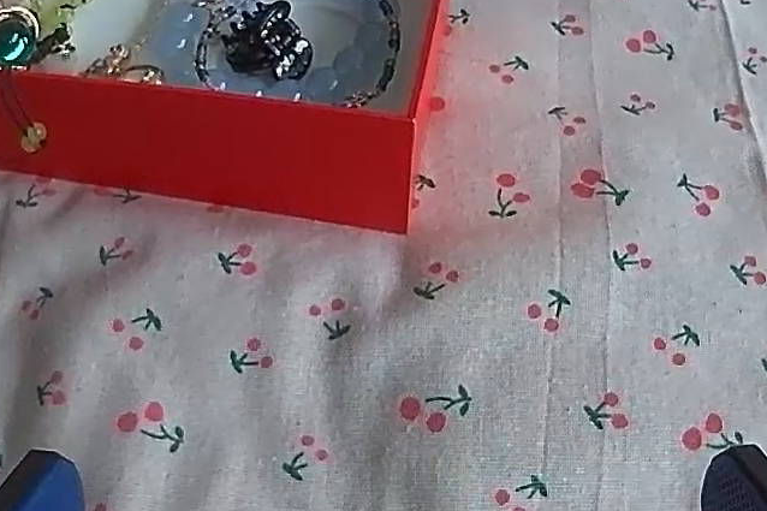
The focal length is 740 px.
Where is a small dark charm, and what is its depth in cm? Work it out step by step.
Pixel: (261, 45)
Edge pixels: (224, 39), (307, 39)
Apparent size = 307 − 224 = 83 px
Real size ≈ 2.4 cm
Distance = focal length × real size / apparent size = 740 × 2.4 / 83 = 21.4 cm
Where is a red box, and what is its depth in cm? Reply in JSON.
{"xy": [221, 148], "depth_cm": 20.1}
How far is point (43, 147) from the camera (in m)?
0.217
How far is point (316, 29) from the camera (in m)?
0.220
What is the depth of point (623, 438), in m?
0.189
